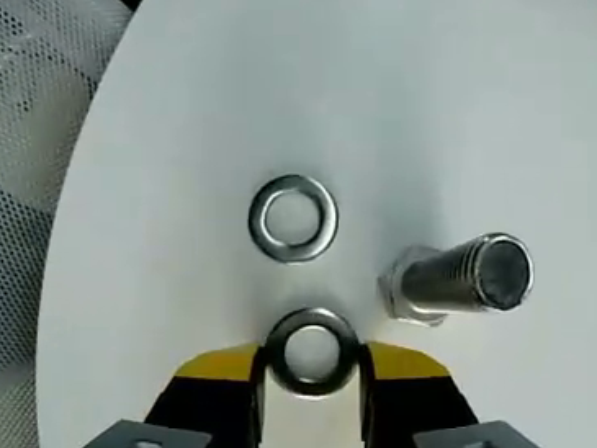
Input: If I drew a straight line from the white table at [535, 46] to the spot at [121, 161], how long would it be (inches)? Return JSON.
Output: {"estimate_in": 10.0}
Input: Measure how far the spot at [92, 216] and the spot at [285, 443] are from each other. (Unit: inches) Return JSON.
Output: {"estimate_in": 5.3}
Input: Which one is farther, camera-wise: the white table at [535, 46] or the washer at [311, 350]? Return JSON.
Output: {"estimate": "white table"}
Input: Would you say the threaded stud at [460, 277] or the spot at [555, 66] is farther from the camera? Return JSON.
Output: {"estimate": "spot at [555, 66]"}
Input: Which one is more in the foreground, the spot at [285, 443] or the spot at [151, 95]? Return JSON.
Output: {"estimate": "spot at [285, 443]"}
